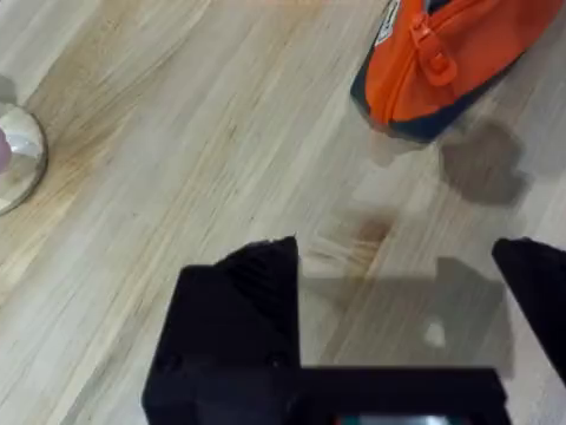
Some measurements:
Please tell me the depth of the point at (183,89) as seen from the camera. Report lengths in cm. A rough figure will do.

Approximately 36 cm.

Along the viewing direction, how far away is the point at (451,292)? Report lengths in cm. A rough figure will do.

Roughly 30 cm.

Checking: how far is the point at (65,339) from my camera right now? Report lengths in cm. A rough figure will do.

Looks like 32 cm.

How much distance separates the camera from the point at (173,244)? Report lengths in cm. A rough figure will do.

It's 33 cm away.

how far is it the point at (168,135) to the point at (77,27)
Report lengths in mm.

~138 mm

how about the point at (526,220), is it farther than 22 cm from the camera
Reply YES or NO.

YES

